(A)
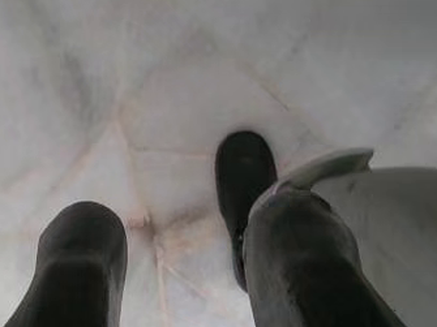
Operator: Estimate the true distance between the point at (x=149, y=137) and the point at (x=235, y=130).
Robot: 9.8 centimeters
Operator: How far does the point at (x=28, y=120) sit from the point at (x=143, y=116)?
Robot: 13.7 centimeters
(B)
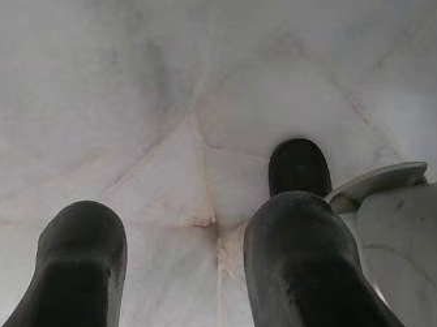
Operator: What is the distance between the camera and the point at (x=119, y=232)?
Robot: 10.1 centimeters
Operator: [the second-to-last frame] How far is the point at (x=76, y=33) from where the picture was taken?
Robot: 59.6 centimeters
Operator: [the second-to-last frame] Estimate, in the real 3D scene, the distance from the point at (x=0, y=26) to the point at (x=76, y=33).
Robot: 8.9 centimeters
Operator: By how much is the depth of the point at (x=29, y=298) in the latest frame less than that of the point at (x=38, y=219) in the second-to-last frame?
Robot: 54.3 centimeters
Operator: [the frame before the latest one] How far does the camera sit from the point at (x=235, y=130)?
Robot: 61.0 centimeters
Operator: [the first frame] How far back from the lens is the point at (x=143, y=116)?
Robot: 60.7 centimeters
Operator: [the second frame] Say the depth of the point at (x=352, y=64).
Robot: 61.2 centimeters
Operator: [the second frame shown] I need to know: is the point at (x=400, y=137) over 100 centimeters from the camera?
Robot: No
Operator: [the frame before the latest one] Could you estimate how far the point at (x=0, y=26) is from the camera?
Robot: 59.3 centimeters
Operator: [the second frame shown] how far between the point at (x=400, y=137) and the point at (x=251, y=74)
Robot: 18.1 centimeters
